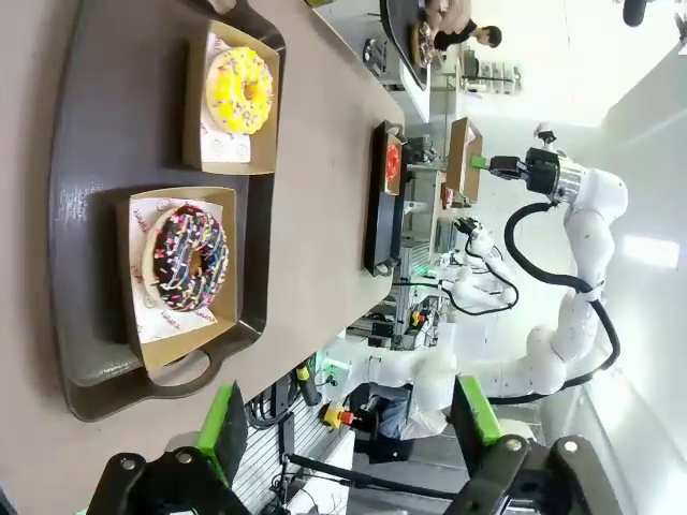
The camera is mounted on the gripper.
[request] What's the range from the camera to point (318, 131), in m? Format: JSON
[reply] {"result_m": 0.617}
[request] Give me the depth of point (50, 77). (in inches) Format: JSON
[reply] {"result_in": 7.8}
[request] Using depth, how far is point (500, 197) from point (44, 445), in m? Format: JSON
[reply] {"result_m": 5.011}
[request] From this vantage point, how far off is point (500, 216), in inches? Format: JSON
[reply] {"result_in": 183.0}
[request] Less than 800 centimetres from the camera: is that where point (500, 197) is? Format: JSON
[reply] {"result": true}
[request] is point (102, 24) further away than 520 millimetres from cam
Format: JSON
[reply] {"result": false}
